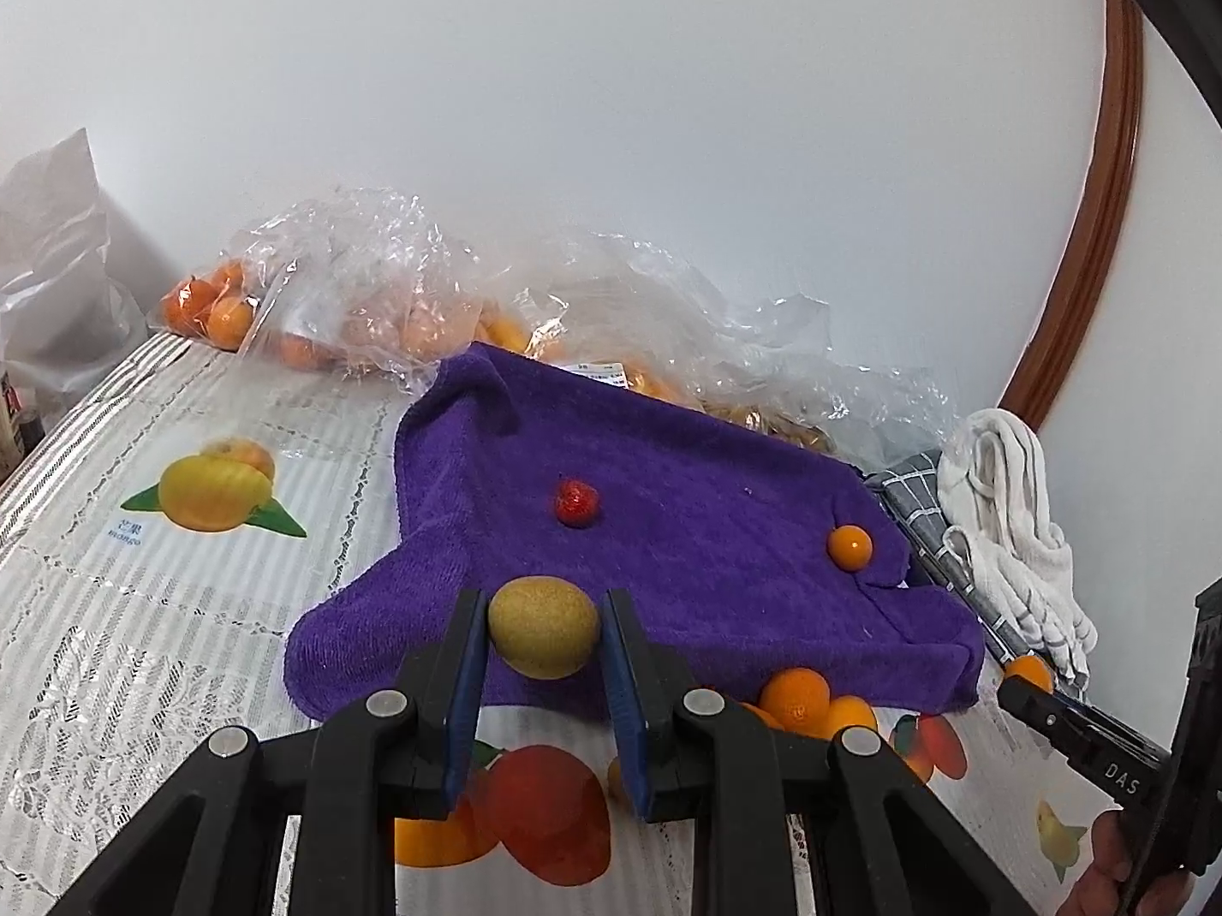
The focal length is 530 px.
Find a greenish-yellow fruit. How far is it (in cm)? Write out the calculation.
Location: (543, 622)
Edge pixels: (543, 576), (543, 679)
Size in the image = 679 - 576 = 103 px
Physical size ≈ 2.3 cm
Depth = focal length * physical size / size in the image = 530 * 2.3 / 103 = 11.8 cm
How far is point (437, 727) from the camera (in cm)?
7.2
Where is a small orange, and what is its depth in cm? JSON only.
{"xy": [795, 696], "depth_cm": 17.7}
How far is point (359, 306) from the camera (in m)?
0.305
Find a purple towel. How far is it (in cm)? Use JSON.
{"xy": [714, 526], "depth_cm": 31.3}
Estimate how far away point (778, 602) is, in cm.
27.0
